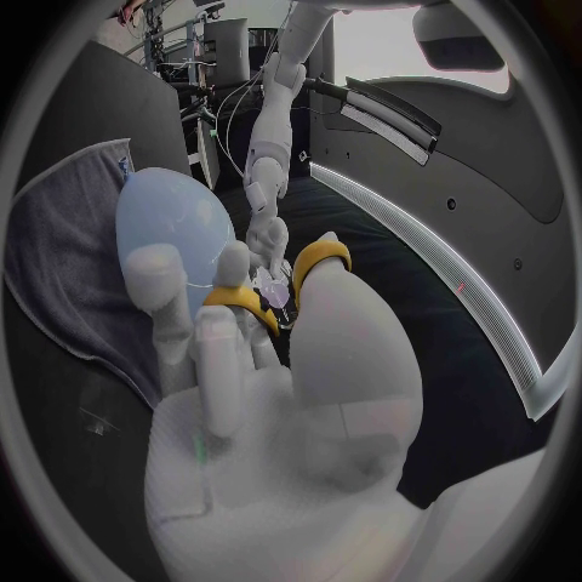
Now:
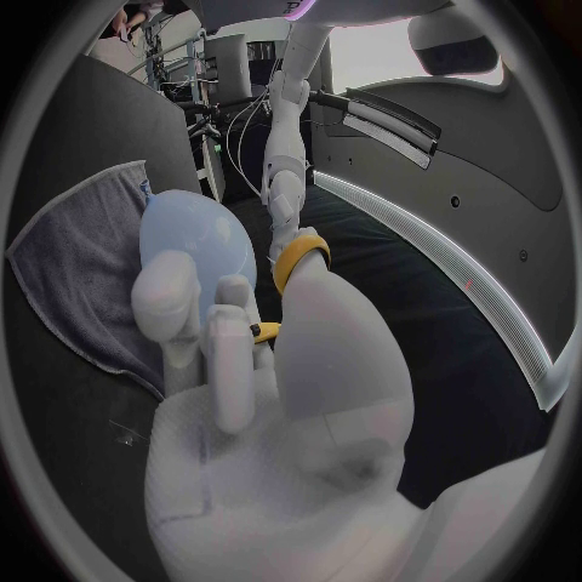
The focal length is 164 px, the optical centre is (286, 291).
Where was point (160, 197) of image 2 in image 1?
[139, 175]
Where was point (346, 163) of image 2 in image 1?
[343, 156]
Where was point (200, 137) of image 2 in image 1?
[195, 120]
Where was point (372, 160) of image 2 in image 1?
[370, 156]
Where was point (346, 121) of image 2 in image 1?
[344, 112]
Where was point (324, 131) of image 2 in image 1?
[322, 123]
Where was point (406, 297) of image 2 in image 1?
[397, 295]
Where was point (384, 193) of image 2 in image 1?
[380, 189]
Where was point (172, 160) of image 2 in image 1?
[161, 141]
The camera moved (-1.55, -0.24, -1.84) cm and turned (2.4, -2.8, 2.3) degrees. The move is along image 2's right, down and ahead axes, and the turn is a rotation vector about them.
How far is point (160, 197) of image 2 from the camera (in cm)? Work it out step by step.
Same point in image 1: (139, 175)
Lens distortion: too large to triangulate
Estimated depth ≈ 17.4 cm
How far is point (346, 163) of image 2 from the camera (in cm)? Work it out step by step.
Same point in image 1: (343, 156)
Lens distortion: too large to triangulate
Estimated depth ≈ 179.8 cm
